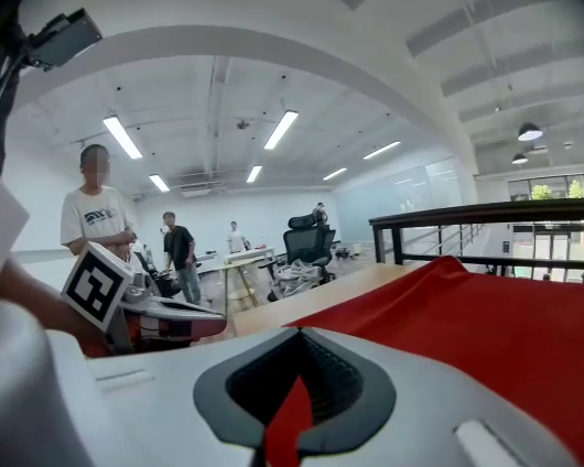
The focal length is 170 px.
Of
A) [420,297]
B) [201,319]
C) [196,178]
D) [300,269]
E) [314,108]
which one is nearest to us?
[201,319]

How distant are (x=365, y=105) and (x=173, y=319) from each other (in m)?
4.992

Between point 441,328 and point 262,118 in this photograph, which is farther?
point 262,118

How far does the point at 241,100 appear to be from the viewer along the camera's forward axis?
2.871 meters

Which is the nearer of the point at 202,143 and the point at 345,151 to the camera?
the point at 202,143

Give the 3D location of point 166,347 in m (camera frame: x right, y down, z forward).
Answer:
(-0.153, 0.133, 0.148)

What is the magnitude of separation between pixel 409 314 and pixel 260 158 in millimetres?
6126

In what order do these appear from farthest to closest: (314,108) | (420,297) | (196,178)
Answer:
(196,178), (314,108), (420,297)

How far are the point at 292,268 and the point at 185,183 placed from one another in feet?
18.352

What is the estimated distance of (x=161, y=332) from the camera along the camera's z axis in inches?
5.58

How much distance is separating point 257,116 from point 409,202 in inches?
199.99

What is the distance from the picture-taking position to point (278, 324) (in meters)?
0.470

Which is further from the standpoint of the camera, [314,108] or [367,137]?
[367,137]

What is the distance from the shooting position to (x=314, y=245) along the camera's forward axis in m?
1.763

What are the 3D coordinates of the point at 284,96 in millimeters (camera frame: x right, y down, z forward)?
(-174, -2849, 2970)

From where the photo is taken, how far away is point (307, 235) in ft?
5.989

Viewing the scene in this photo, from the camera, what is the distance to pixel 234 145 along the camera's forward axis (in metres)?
4.466

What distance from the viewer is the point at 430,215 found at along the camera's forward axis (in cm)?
67.0

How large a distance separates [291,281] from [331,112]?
4.291 m

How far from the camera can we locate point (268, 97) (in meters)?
2.922

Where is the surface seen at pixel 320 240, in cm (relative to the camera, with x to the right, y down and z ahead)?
(29.5, 7.4, 173.7)

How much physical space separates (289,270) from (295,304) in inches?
36.85

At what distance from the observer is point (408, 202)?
4.780 m
